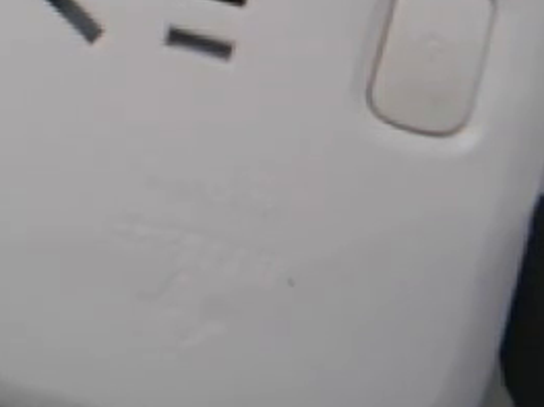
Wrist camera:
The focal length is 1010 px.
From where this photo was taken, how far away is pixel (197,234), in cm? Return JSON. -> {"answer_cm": 11.0}
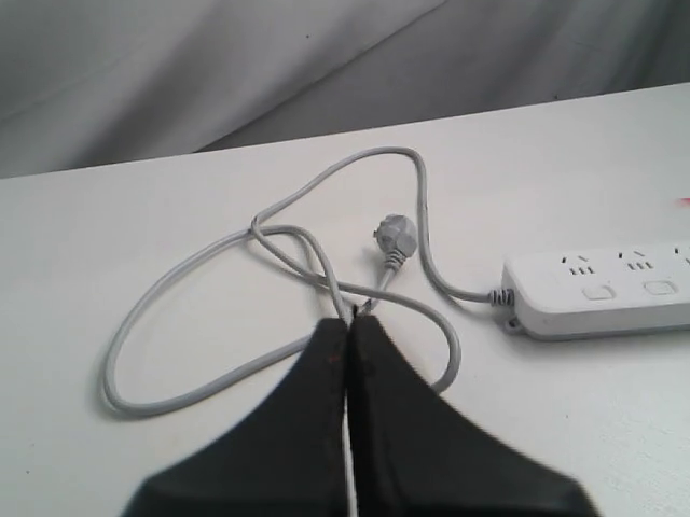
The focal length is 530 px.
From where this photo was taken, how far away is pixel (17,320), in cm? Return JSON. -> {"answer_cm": 42.2}
